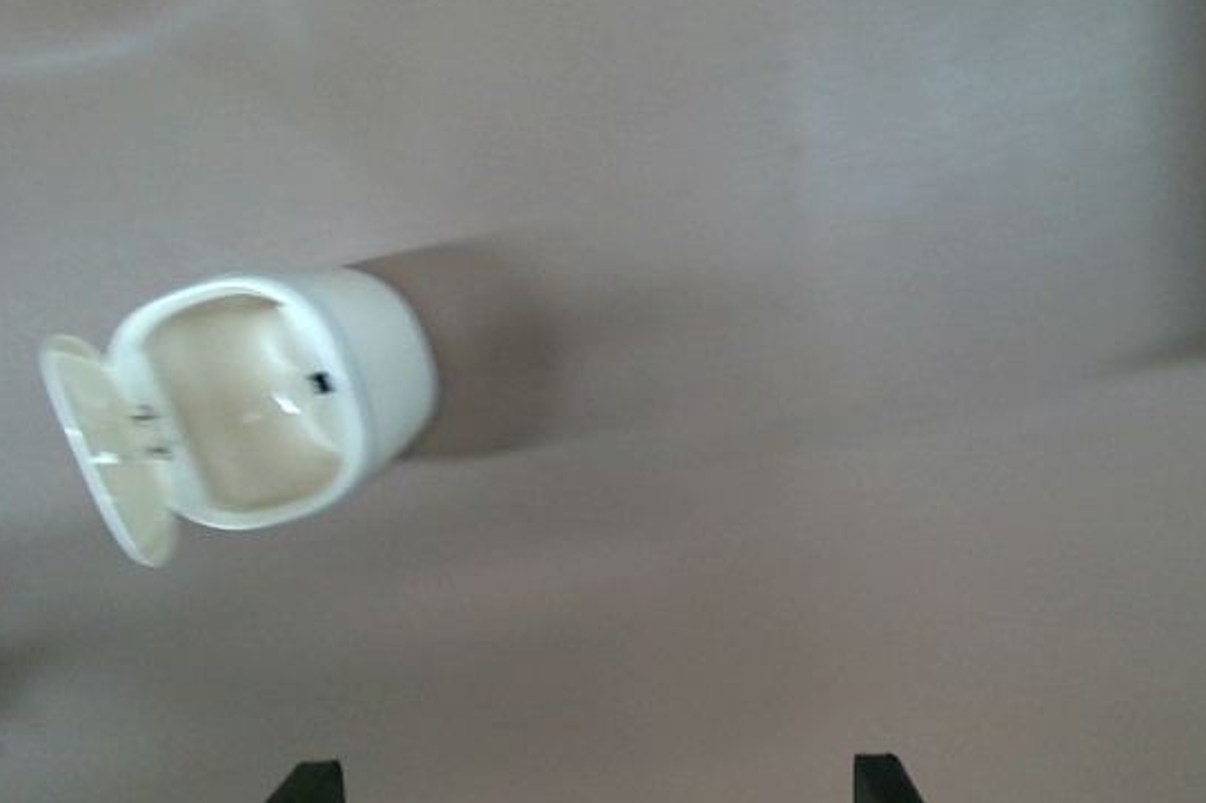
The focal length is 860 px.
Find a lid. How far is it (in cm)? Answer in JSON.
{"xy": [101, 419], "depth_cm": 41.7}
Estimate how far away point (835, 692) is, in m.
0.609
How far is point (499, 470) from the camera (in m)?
0.586
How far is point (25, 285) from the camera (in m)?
0.581
